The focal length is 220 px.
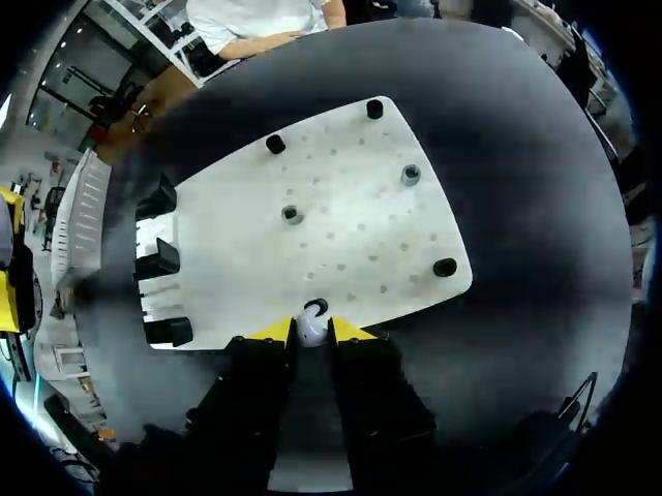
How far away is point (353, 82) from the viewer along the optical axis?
0.537 ft

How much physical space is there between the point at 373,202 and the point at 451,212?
52 millimetres

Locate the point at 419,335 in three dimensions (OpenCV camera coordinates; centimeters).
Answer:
(6.4, 6.0, 11.9)

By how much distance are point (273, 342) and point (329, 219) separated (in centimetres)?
8.3

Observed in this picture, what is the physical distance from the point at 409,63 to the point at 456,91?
58 millimetres

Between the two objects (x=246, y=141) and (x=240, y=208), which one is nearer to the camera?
(x=240, y=208)

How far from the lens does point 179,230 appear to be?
0.173m

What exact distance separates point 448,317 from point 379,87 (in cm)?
19.4

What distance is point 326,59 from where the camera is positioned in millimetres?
179

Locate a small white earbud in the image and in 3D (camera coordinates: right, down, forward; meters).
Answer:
[308, 331], at (-0.004, 0.038, 0.087)

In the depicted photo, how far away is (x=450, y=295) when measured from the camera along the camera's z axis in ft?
0.375

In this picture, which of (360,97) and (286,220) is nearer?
(286,220)

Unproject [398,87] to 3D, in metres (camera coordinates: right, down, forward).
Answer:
(0.072, -0.138, 0.152)

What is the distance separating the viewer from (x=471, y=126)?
13.0 cm

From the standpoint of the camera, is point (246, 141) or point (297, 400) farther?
point (246, 141)

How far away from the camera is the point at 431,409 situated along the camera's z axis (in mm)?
105

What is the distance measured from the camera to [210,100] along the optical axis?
213mm

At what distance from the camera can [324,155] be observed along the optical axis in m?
0.149
